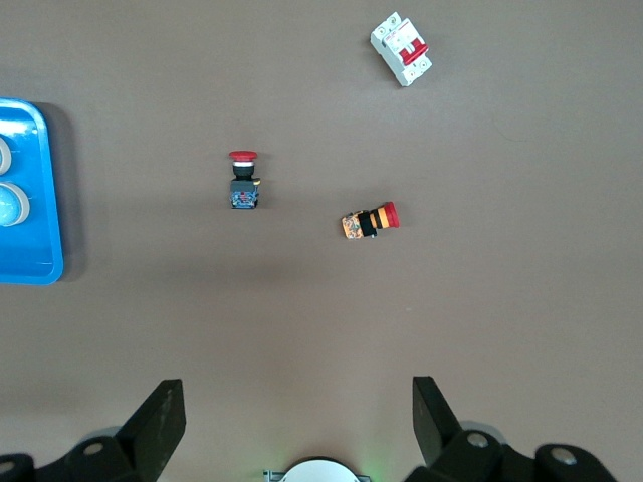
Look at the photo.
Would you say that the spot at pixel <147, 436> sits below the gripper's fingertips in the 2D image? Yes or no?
Yes
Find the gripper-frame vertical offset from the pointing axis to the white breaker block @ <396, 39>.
Up by 10.3in
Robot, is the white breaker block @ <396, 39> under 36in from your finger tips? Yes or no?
Yes
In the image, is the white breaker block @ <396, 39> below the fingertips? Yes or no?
No
